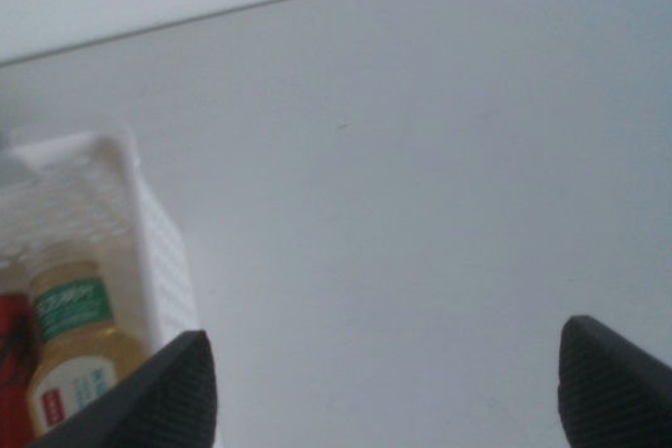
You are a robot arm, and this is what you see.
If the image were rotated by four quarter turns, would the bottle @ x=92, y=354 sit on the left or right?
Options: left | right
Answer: left
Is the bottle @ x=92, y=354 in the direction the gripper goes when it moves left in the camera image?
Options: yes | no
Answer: yes
